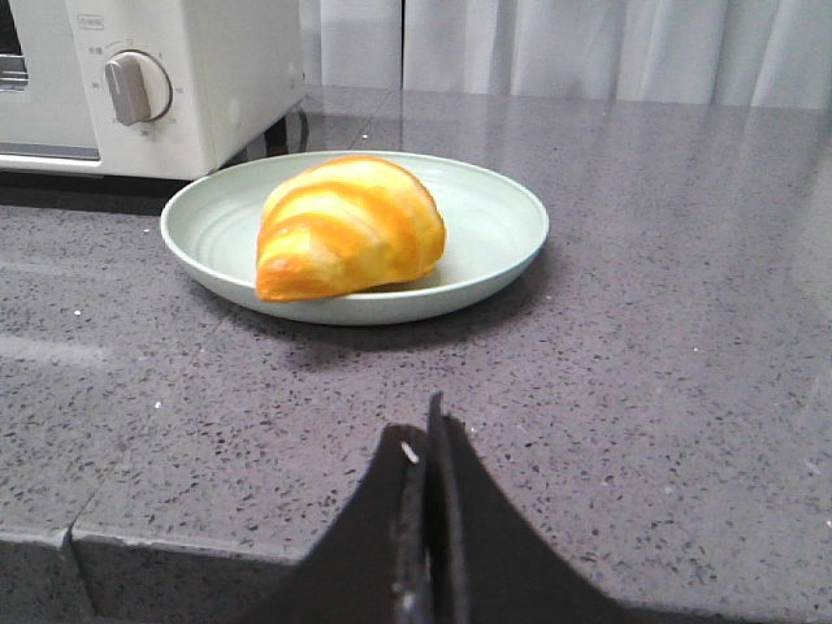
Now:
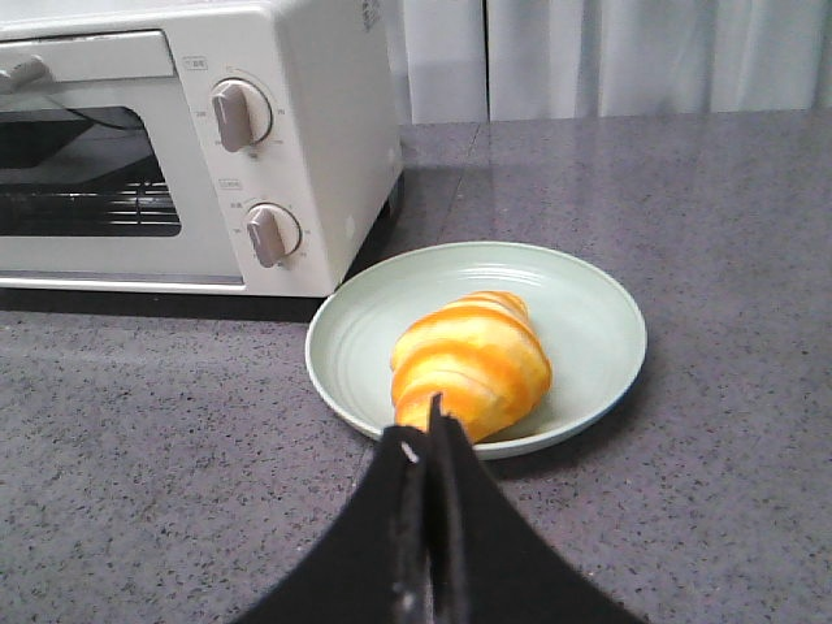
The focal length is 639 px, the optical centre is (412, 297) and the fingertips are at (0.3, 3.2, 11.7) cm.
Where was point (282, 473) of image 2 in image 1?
[114, 339]
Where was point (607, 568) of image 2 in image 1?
[494, 425]
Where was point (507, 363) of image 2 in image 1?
[396, 209]
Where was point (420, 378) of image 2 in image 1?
[293, 212]
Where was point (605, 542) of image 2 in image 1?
[493, 403]
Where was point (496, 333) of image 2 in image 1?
[385, 176]
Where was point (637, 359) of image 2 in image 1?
[537, 243]
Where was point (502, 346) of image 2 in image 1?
[391, 189]
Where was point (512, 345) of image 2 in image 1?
[403, 190]
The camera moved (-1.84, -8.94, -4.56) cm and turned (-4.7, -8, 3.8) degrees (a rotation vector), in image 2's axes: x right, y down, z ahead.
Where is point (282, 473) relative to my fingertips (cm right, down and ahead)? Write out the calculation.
Match in image 1: (114, 339)
Lens distortion: small
Corrected for the turn = (114, 339) rotated by (4.7, 8, -3.8) degrees = (219, 301)
Disparity in y = 301 - 473 = -172 px
Pixels from centre = 301 - 297 = 4 px
Depth = (focal length * move down - pixels from centre * move ahead) / disparity = (639 * (-8.94) - 4 * (-4.56)) / (-172) = (-5712.66 - (-18.24)) / (-172) = -5694.42 / (-172) = 33.1 cm
Right of the camera = (x - centre x) * depth / focal length = (282 - 412) * 33.1 / 639 = -6.7 cm
Down from the camera = (y - centre y) * depth / focal length = (473 - 297) * 33.1 / 639 = 9.1 cm
From the fingertips = (right, down, depth) - fingertips = (-6.7, 9.1, 33.1) - (0.3, 3.2, 11.7) = (-7.0, 5.9, 21.4) cm
Is that point where the fingertips would close? no
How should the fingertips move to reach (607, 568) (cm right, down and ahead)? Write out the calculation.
Match in image 1: (494, 425)
Lens distortion: small
Corrected for the turn = (494, 425) rotated by (4.7, 8, -3.8) degrees = (592, 365)
Disparity in y = 365 - 568 = -203 px
Pixels from centre = 365 - 297 = 68 px
Depth = (focal length * move down - pixels from centre * move ahead) / disparity = (639 * (-8.94) - 68 * (-4.56)) / (-203) = (-5712.66 - (-310.08)) / (-203) = -5402.58 / (-203) = 26.6 cm
Right of the camera = (x - centre x) * depth / focal length = (607 - 412) * 26.6 / 639 = 8.1 cm
Down from the camera = (y - centre y) * depth / focal length = (568 - 297) * 26.6 / 639 = 11.3 cm
From the fingertips = (right, down, depth) - fingertips = (8.1, 11.3, 26.6) - (0.3, 3.2, 11.7) = (7.8, 8.1, 14.9) cm
Is that point where the fingertips would close? no
